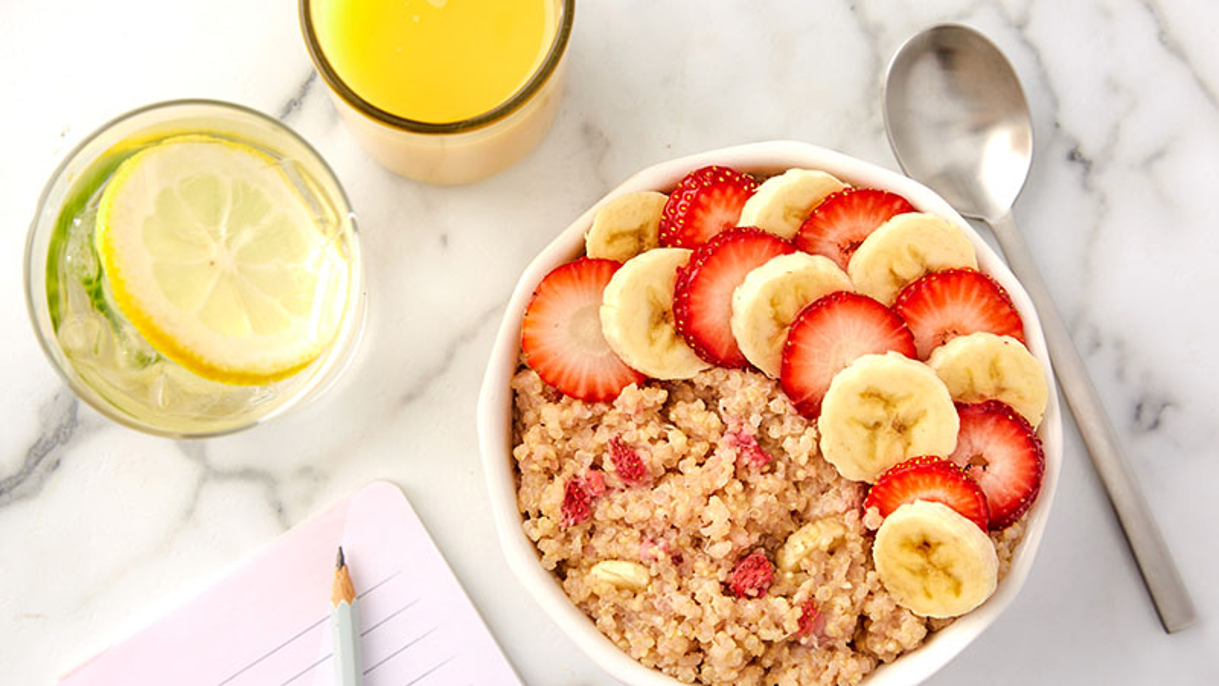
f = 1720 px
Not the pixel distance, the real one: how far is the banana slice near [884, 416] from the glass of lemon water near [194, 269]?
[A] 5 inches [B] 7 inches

B

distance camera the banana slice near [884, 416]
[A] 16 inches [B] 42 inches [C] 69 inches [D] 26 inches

A

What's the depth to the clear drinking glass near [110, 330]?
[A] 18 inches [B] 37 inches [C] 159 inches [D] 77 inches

A

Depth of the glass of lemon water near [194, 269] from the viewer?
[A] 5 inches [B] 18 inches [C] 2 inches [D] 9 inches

B

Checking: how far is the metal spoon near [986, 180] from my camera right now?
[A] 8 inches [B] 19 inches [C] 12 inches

B

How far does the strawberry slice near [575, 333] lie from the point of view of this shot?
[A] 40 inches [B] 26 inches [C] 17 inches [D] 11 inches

C

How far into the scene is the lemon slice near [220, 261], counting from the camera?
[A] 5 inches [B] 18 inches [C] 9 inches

B

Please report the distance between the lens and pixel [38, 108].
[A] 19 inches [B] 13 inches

A

